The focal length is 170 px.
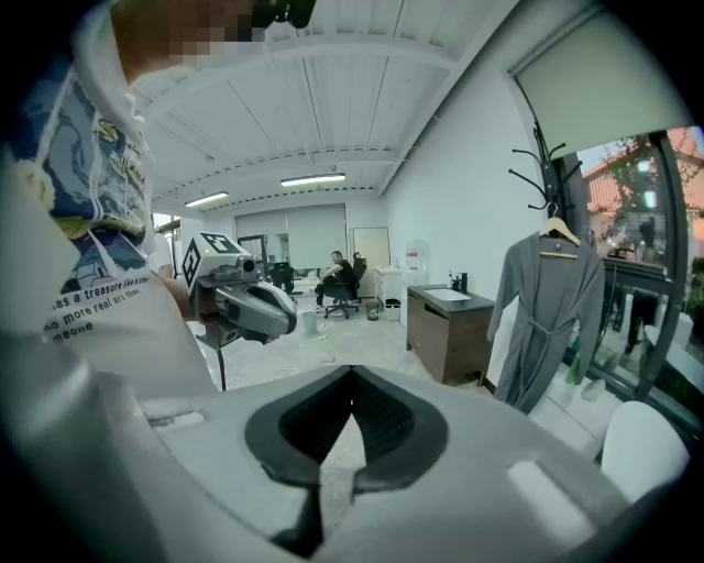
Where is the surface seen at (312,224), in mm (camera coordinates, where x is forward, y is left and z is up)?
(3904, 1009, 1419)

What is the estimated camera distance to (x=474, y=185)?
111.7cm

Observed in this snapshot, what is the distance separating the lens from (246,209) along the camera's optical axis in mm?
3725

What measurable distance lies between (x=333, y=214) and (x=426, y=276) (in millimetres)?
2778

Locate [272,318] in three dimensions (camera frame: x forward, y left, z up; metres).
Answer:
(0.164, 0.087, -0.038)

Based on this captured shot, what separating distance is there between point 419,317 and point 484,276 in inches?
25.84

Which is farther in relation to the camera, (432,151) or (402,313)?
(402,313)

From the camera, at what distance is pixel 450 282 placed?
59.39 inches

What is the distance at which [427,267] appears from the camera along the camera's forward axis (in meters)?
2.149

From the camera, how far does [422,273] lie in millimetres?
2187

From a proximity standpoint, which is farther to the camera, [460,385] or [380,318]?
[380,318]

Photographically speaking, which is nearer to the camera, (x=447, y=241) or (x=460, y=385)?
(x=460, y=385)

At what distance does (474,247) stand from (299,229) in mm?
3704

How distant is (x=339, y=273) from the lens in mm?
2782

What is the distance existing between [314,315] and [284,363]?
0.808m

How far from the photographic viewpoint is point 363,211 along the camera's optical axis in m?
3.928

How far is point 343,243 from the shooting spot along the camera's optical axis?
400.6 cm

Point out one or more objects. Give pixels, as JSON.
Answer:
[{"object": "person", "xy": [333, 271]}]
